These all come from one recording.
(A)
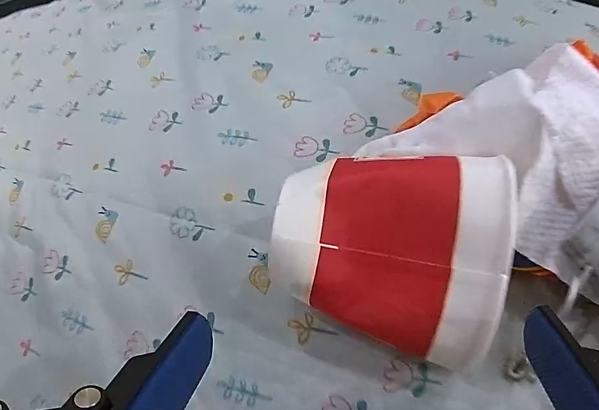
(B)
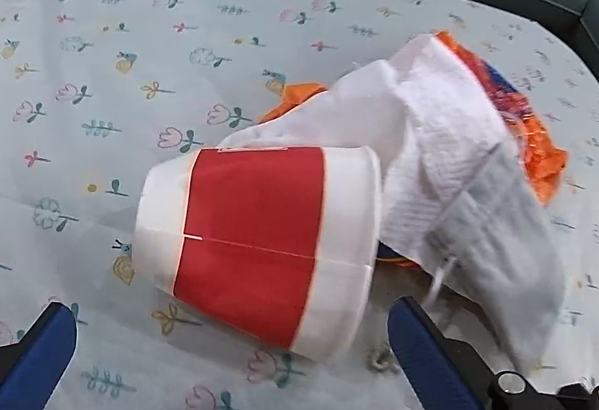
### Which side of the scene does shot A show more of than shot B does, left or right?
left

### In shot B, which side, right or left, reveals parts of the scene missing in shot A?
right

